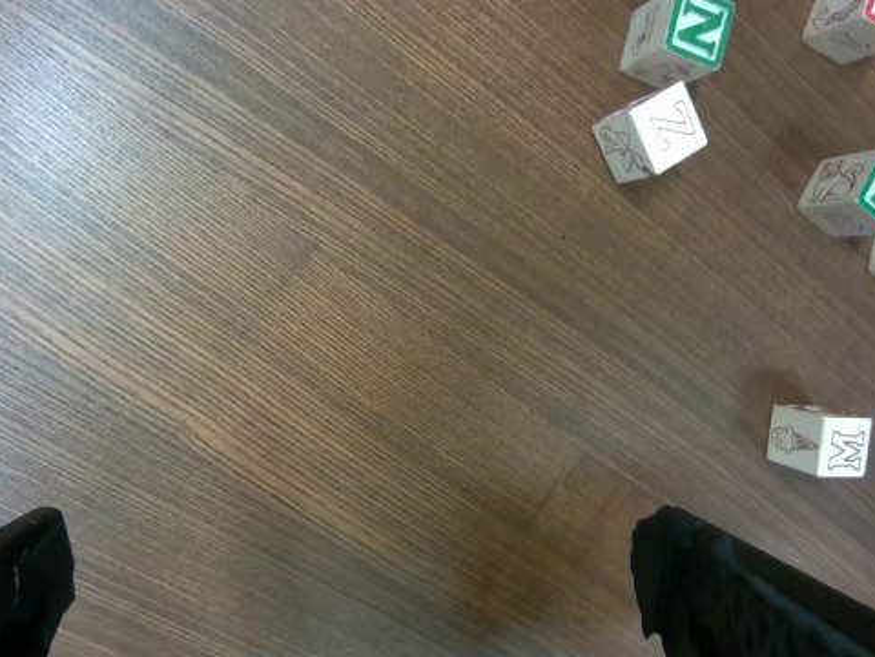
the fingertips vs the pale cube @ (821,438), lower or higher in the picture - Lower.
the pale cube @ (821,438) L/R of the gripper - Right.
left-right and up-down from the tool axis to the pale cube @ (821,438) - Right by 22 centimetres and down by 10 centimetres.
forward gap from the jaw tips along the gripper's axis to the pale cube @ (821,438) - 16 centimetres.
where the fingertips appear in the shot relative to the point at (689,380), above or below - Below.
